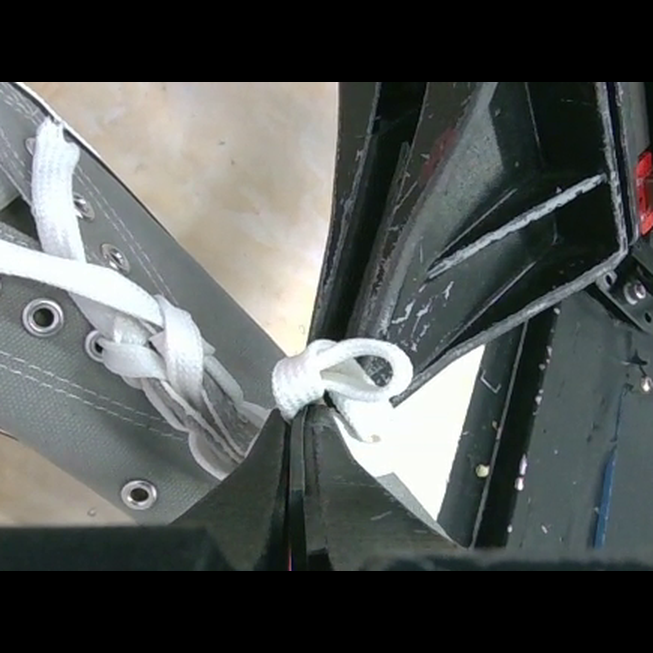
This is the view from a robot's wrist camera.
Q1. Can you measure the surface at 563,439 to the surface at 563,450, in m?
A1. about 0.005 m

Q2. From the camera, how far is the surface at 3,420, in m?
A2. about 0.150 m

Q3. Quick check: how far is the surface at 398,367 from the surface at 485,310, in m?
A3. about 0.034 m

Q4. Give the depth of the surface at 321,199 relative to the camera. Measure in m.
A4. about 0.275 m

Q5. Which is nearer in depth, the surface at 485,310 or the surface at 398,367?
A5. the surface at 398,367

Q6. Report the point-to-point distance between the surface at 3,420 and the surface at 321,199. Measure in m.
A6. about 0.164 m

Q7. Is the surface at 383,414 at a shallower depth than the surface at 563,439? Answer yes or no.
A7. yes

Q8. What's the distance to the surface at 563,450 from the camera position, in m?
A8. about 0.332 m

